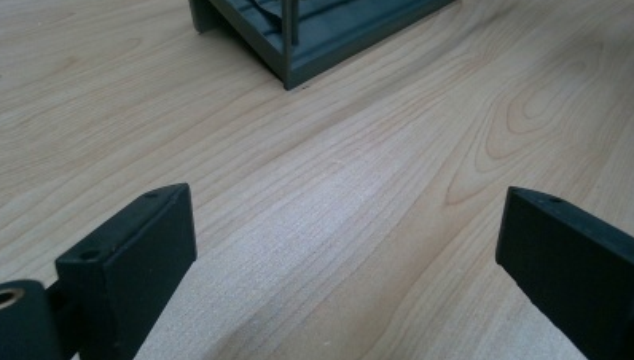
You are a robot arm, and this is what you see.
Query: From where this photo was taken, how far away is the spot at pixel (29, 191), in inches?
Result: 5.8 inches.
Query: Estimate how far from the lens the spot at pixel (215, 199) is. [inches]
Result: About 6.0 inches.
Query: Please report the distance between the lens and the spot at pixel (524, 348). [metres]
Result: Approximately 0.121 metres.
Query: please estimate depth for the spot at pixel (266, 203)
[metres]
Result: Maybe 0.153 metres.
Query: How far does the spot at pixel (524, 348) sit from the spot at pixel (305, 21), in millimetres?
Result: Roughly 207 millimetres in a straight line.
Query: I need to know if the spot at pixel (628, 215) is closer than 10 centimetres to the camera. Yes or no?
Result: no
